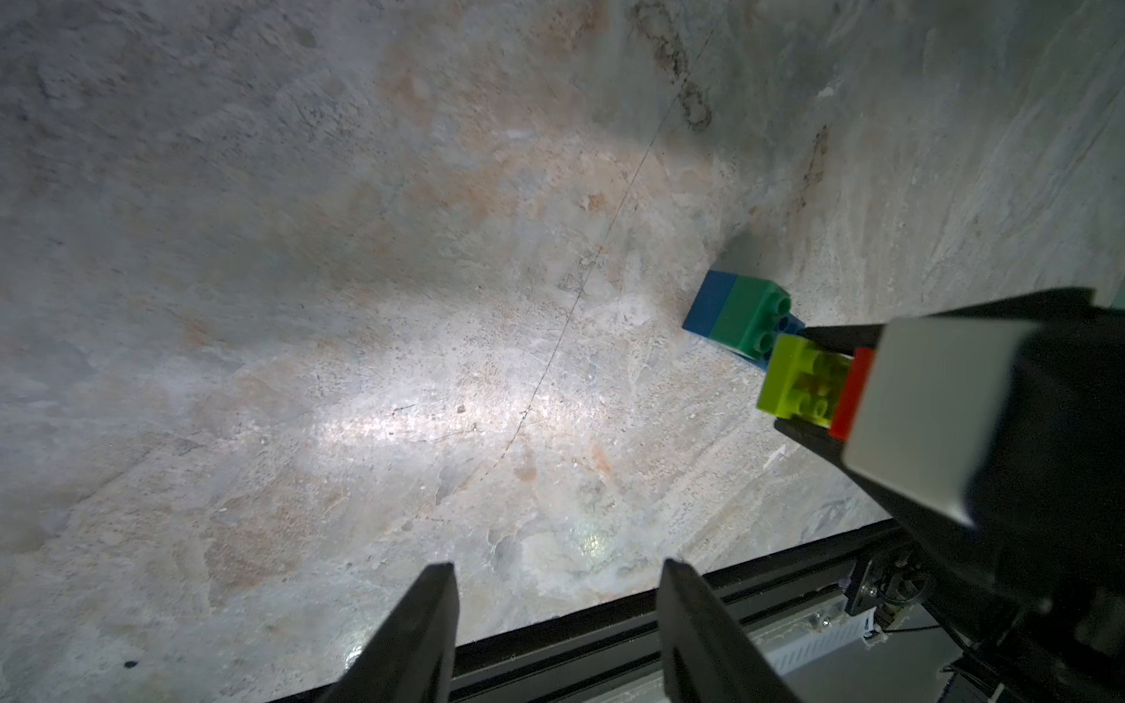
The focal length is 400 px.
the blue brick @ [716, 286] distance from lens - 20 cm
